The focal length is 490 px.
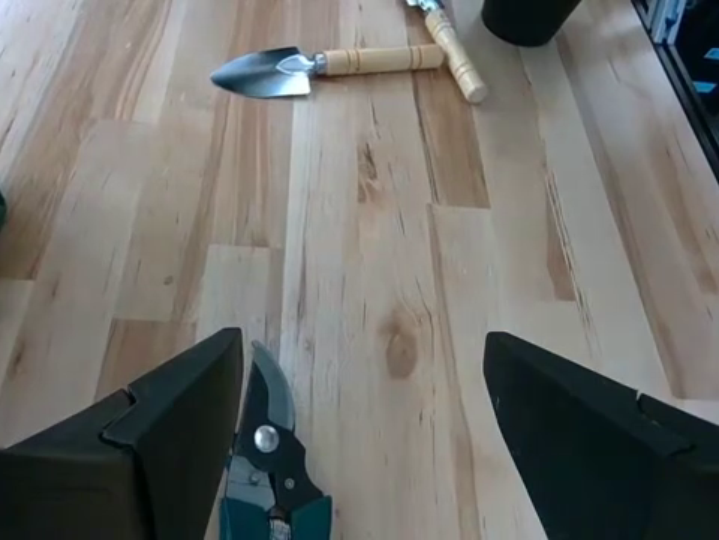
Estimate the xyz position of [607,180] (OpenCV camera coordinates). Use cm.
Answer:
(17.5, -6.3, 35.8)

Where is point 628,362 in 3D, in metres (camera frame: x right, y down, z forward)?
(0.153, 0.053, 0.289)

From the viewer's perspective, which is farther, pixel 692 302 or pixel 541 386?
pixel 692 302

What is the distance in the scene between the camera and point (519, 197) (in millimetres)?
335

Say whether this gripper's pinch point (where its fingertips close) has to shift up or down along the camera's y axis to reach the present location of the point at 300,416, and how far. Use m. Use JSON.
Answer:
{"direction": "down", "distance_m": 0.052}

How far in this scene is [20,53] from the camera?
31.7cm

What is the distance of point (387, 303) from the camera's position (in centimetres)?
27.7

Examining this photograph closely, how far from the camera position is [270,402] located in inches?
8.92

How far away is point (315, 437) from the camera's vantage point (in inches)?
9.18

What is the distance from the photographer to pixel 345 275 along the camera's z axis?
280 mm

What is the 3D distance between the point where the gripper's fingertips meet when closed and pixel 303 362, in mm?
146

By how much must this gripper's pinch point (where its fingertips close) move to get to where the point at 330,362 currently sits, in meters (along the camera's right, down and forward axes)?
(-0.017, 0.028, 0.143)

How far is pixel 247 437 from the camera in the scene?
0.215 m

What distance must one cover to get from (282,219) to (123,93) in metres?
0.146

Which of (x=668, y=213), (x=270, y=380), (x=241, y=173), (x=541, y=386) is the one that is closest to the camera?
(x=541, y=386)

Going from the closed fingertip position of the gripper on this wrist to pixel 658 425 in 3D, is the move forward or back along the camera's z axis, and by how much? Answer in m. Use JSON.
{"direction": "back", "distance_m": 0.042}

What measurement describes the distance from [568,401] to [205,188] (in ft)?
0.844

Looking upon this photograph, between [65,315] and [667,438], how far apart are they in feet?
0.843

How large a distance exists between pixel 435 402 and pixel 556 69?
12.04 inches

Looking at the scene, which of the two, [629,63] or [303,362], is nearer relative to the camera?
[303,362]

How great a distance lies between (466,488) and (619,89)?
34.7cm

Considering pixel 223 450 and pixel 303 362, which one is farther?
pixel 303 362

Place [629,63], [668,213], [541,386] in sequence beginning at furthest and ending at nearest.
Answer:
[629,63] > [668,213] > [541,386]

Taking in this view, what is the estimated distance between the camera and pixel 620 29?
1.504 ft

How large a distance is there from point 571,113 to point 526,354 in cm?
35.0

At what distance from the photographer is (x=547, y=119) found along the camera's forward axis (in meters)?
0.379

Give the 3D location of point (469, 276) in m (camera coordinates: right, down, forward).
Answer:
(0.065, 0.004, 0.296)
